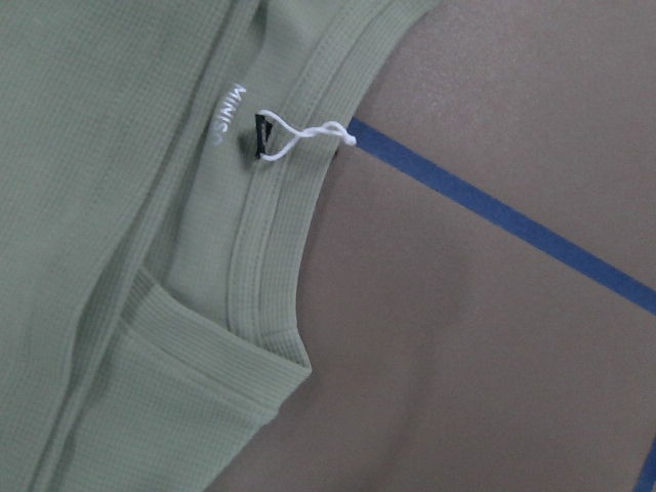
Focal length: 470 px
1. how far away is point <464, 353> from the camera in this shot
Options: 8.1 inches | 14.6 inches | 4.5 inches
8.1 inches
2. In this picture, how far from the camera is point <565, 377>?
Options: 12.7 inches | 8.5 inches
8.5 inches
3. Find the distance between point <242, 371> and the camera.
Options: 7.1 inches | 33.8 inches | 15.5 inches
7.1 inches
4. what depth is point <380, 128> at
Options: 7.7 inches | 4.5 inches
7.7 inches
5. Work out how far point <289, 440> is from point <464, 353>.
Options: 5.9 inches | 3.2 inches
3.2 inches
